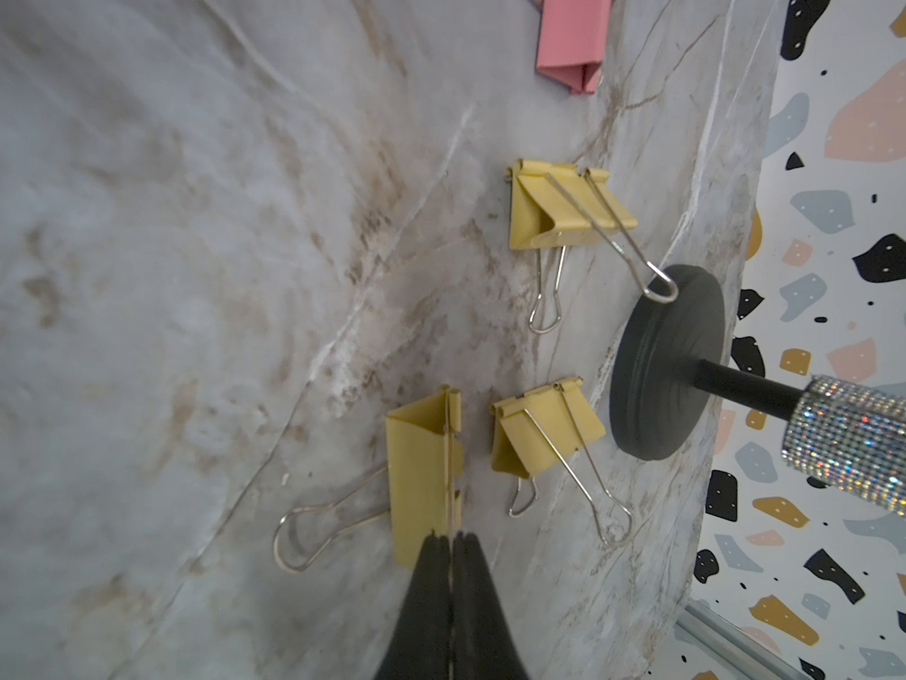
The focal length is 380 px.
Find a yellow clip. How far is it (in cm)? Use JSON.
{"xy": [419, 483], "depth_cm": 10.4}
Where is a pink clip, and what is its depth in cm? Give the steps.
Location: (569, 41)
Endpoints: (538, 42), (605, 48)
Size in pixels = √((605 - 538)² + (48 - 42)²) = 67 px
Physical size ≈ 2.1 cm
Depth = focal length × physical size / size in pixels = 380 × 2.1 / 67 = 11.9 cm
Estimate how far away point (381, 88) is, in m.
0.10
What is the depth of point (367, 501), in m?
0.12
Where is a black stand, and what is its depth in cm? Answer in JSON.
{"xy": [666, 364], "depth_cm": 20.0}
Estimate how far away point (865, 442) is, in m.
0.14
